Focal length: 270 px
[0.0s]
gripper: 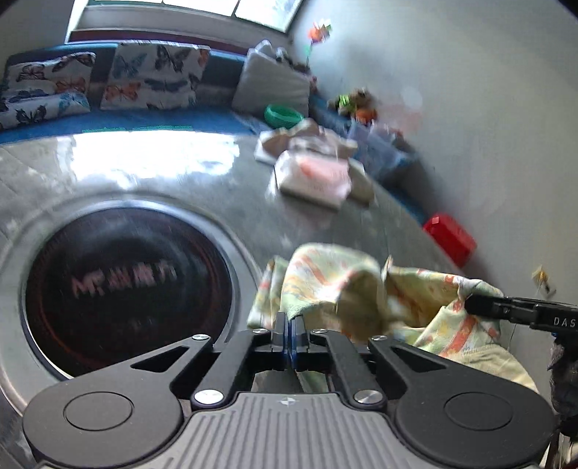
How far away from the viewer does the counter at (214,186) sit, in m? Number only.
0.411
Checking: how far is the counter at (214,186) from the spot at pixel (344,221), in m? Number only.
0.231
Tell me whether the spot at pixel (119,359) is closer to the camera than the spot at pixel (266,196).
yes
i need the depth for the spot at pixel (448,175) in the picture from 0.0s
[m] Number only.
1.540
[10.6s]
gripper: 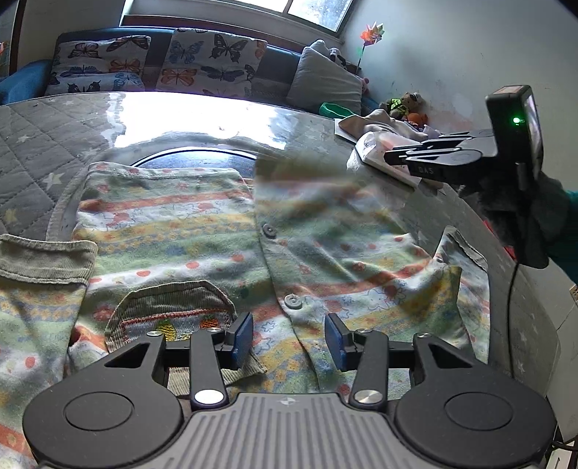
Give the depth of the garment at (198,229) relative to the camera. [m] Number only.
0.220
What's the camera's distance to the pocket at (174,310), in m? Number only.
0.156
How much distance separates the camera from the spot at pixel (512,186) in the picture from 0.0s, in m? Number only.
1.210
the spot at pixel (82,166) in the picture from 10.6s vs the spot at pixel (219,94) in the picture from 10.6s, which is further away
spot at pixel (219,94) in the picture from 10.6s
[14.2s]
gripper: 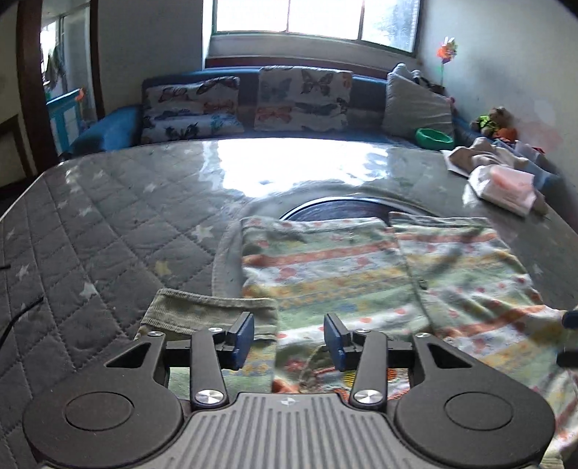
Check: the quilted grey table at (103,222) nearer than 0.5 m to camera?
yes
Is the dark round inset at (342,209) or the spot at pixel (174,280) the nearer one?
spot at pixel (174,280)
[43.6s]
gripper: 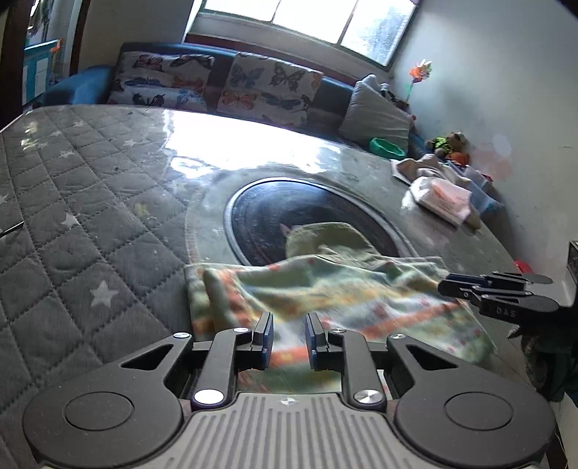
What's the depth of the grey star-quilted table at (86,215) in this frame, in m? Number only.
0.222
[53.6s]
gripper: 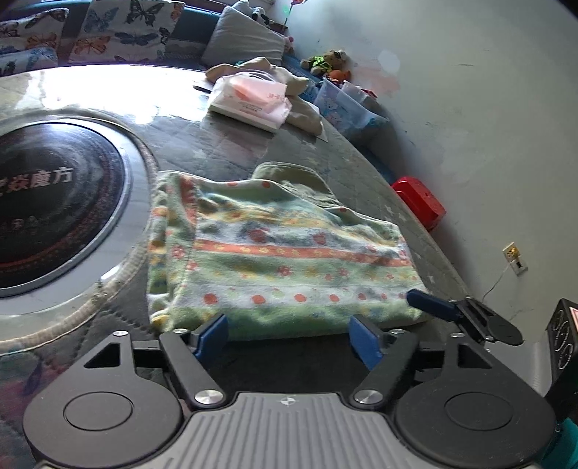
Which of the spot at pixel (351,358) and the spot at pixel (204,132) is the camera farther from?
spot at pixel (204,132)
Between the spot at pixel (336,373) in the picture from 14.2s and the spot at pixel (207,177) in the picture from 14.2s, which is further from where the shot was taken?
spot at pixel (207,177) in the picture from 14.2s
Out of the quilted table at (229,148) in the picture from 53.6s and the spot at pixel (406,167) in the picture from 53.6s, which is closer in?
quilted table at (229,148) in the picture from 53.6s
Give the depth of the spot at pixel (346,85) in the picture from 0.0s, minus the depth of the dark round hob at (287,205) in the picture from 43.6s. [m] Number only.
1.695
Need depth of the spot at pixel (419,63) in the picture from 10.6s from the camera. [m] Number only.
1.740
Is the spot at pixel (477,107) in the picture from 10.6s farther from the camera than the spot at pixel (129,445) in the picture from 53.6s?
yes
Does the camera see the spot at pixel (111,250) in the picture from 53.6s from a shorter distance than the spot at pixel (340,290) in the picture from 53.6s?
yes
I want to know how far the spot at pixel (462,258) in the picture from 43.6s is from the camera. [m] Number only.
0.433
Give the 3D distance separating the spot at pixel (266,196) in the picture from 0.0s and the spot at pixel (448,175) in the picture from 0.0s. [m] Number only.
1.573
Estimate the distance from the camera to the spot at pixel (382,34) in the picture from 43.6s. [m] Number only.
2.342
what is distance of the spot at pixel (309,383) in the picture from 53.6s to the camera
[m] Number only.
0.192
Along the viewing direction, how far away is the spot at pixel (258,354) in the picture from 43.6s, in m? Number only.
0.092
